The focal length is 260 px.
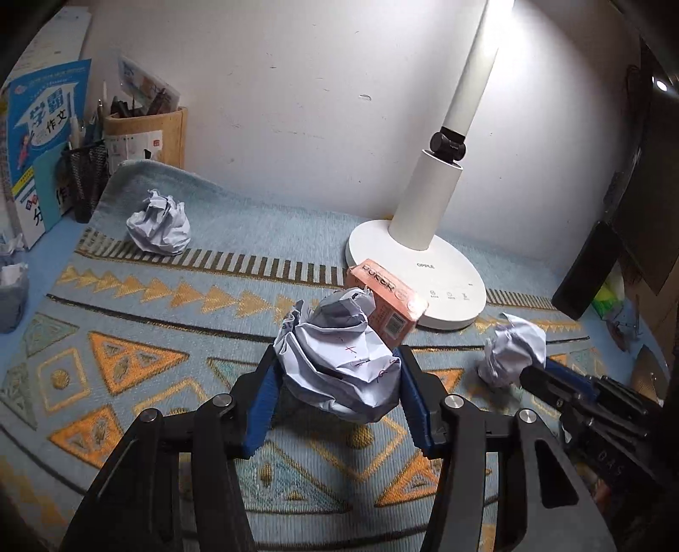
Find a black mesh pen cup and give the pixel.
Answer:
(87, 178)

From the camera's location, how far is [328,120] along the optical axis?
239 mm

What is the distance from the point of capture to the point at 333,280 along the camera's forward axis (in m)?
0.222

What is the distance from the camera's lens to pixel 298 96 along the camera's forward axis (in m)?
0.218

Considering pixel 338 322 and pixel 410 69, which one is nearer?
pixel 338 322

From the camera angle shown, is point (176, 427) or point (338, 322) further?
point (338, 322)

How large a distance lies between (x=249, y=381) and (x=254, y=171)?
0.815ft

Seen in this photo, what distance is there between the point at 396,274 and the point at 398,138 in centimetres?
16.0

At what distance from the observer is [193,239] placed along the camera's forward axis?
0.216 m

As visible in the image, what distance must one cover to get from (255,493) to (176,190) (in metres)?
0.252

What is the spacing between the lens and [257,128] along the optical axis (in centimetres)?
23.6

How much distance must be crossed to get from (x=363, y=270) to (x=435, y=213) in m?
0.122

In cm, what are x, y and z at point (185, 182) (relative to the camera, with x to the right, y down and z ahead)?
(-14.8, -9.9, 21.1)

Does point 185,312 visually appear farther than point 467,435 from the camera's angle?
Yes

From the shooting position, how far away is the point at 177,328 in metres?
0.148

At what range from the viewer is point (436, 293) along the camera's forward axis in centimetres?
21.7

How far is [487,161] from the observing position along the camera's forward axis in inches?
10.74

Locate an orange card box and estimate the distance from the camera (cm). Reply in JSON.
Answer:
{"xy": [384, 304], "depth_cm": 16.1}

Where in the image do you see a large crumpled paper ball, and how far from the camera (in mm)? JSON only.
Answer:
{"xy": [340, 361], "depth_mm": 98}

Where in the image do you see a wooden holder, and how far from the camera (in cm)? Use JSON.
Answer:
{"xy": [147, 136], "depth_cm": 15.7}

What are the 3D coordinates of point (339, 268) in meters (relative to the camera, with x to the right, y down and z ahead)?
(0.003, -0.013, 0.236)

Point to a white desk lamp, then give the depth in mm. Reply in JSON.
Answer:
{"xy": [418, 272], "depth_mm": 235}
